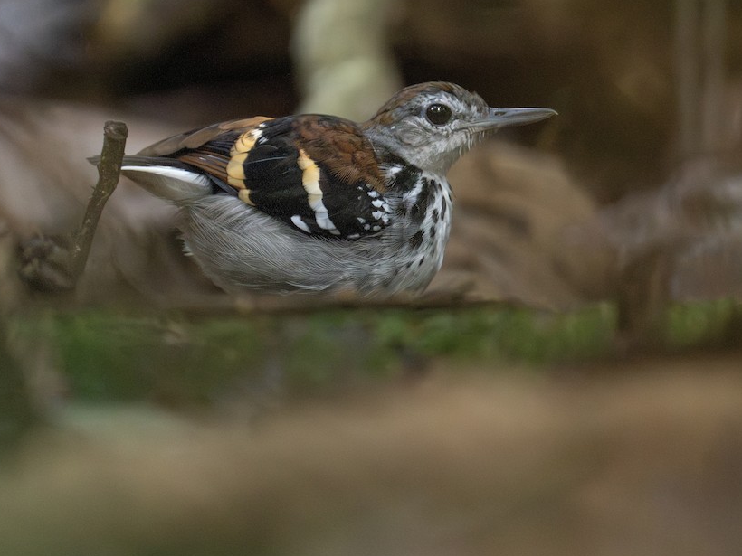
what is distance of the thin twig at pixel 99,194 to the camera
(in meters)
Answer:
Roughly 0.306 m.
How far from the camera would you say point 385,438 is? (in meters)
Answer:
Point 385,438 sits about 0.228 m away.
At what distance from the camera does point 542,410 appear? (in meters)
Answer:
0.235 m or so.
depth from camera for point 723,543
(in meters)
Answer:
Its depth is about 0.217 m.
